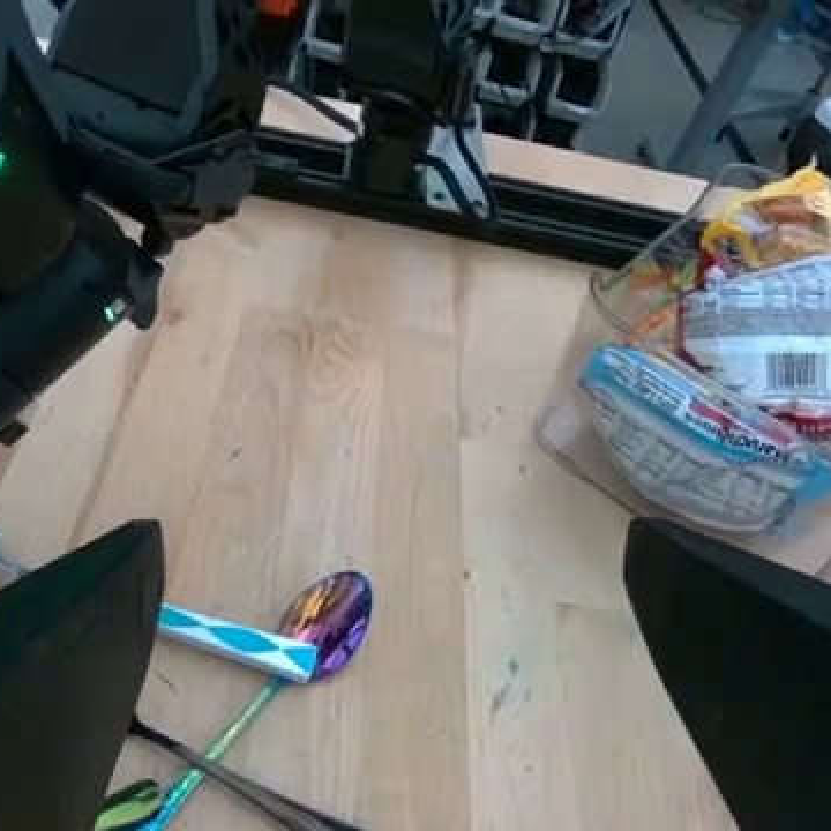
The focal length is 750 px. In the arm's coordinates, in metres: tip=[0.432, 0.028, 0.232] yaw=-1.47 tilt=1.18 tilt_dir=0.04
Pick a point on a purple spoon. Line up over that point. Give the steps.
Purple spoon: pixel (338, 615)
Going straight down, the gripper lands: below the image
Error right in the image: about 0.026 m
Error up in the image: about 0.116 m
Image right, in the arm's axes = (cos(yaw), sin(yaw)) = (cos(-1.47), sin(-1.47)) = (0.101, -0.995)
Image up, in the arm's axes = (-sin(yaw), cos(yaw)) = (0.995, 0.101)
Move = error right * image right + error up * image up = 0.026 * (0.101, -0.995) + 0.116 * (0.995, 0.101) = (0.118, -0.014) m
New position = tip + move = (0.432, 0.028) + (0.118, -0.014) = (0.550, 0.014) m
Distance to move = sqrt(0.118^2 + (-0.014)^2) = 0.119 m
Lined up before moving (within 0.02 m)? 0.119 >= 0.02, so no
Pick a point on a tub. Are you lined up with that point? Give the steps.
Tub: pixel (779, 347)
Going straight down, the gripper lands: below the image
Error right in the image: about 0.239 m
Error up in the image: about 0.236 m
Image right, in the arm's axes = (cos(yaw), sin(yaw)) = (cos(-1.47), sin(-1.47)) = (0.101, -0.995)
Image up, in the arm's axes = (-sin(yaw), cos(yaw)) = (0.995, 0.101)
Move = error right * image right + error up * image up = 0.239 * (0.101, -0.995) + 0.236 * (0.995, 0.101) = (0.259, -0.214) m
New position = tip + move = (0.432, 0.028) + (0.259, -0.214) = (0.691, -0.186) m
Distance to move = sqrt(0.259^2 + (-0.214)^2) = 0.336 m
Lined up (within 0.02 m)? 0.336 >= 0.02, so no
